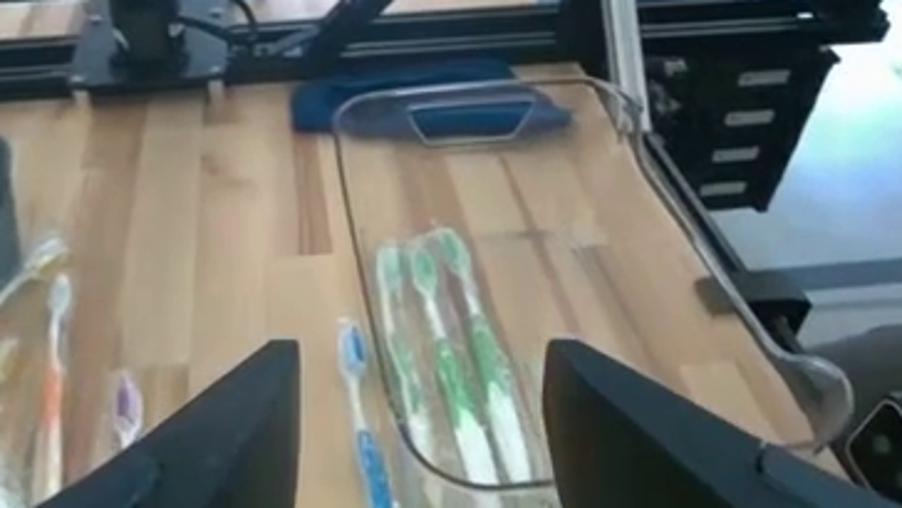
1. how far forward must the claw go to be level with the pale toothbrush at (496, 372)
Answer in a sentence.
Measured along the approach axis, the fingertips are short of the pale toothbrush at (496, 372) by 277 millimeters.
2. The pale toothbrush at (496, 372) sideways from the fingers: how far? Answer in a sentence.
To line the gripper up with the pale toothbrush at (496, 372), it needs to move 60 millimeters to the right.
